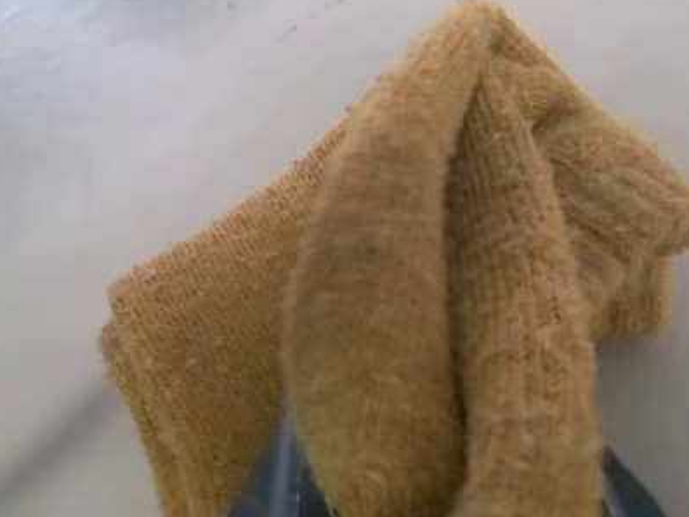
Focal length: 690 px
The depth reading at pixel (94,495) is ten centimetres.
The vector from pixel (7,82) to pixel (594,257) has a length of thirteen centimetres.
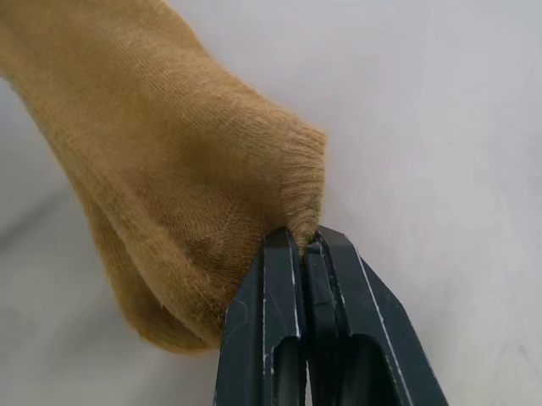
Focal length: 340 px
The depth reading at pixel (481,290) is thirteen centimetres.
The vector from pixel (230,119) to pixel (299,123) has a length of two centimetres.
